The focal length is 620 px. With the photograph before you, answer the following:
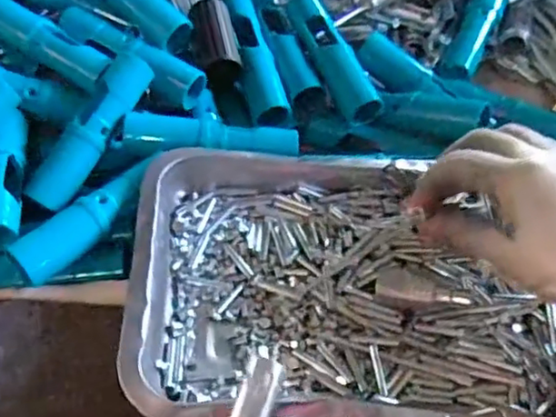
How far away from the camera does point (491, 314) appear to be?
37.3 cm

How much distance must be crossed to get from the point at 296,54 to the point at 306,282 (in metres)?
0.20

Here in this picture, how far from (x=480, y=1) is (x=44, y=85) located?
0.37 m

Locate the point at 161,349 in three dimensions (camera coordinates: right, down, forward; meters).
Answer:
(-0.065, 0.079, 0.343)

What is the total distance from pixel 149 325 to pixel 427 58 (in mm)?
354

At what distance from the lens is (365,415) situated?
319 mm

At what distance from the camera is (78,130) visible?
1.392 feet

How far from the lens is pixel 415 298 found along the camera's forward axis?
0.36 m

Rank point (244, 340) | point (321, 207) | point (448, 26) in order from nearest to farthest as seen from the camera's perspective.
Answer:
1. point (244, 340)
2. point (321, 207)
3. point (448, 26)

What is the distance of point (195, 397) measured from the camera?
0.33 metres

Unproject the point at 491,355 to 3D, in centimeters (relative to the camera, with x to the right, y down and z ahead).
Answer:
(11.9, 8.3, 35.8)

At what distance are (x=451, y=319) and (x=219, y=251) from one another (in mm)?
144

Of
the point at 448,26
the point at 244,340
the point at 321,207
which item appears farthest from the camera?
the point at 448,26

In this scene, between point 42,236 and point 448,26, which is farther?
point 448,26

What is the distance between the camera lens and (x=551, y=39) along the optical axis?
1.905ft

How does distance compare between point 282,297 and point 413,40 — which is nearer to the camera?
point 282,297

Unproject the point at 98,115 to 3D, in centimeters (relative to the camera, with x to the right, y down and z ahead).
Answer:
(-12.6, -6.5, 42.9)

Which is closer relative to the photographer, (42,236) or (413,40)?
(42,236)

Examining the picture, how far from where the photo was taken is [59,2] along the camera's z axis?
0.48 m

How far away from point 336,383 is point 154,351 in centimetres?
10.1

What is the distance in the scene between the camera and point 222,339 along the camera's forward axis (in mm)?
357

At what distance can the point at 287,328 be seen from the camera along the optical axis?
0.36 metres

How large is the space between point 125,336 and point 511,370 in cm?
21.2
